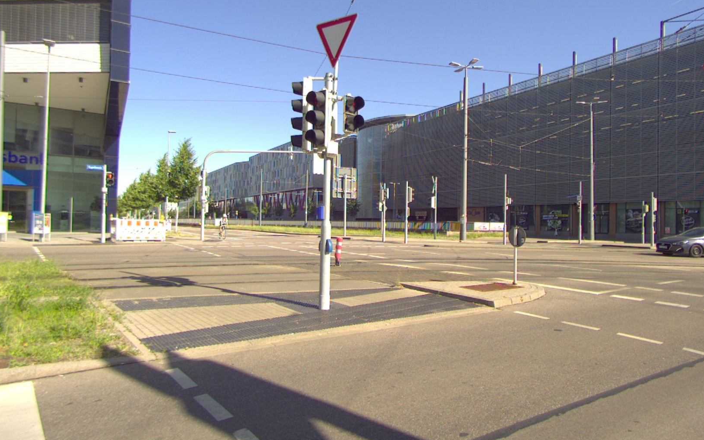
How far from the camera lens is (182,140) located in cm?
3305

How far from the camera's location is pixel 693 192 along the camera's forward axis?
4995 cm

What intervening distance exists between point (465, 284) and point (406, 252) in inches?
342

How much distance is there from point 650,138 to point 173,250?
191 feet

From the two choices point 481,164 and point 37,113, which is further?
point 481,164

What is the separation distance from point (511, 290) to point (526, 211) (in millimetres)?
65151

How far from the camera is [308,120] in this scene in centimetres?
622

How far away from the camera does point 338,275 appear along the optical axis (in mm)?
9745

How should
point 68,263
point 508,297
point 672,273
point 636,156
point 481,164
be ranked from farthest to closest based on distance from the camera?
1. point 481,164
2. point 636,156
3. point 672,273
4. point 68,263
5. point 508,297

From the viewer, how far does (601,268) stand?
42.1 feet

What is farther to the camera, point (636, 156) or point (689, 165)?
point (636, 156)

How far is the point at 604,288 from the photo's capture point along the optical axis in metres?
8.89

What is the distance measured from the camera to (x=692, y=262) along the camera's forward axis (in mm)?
15958

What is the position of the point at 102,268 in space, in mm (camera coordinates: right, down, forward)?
(-5874, 1112, 9794)

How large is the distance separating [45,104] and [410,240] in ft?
85.7

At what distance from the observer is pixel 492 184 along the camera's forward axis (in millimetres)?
73479

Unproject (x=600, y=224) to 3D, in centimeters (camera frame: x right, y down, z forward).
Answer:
(3408, 61, 6051)

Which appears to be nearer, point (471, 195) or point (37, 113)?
point (37, 113)

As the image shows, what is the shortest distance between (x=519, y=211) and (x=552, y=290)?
64744mm

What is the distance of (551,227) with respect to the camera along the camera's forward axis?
64.2m

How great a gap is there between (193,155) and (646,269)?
30132 millimetres

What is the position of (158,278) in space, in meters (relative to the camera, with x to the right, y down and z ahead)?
(-3.94, 1.15, 8.51)

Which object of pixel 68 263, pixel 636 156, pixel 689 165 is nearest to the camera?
pixel 68 263
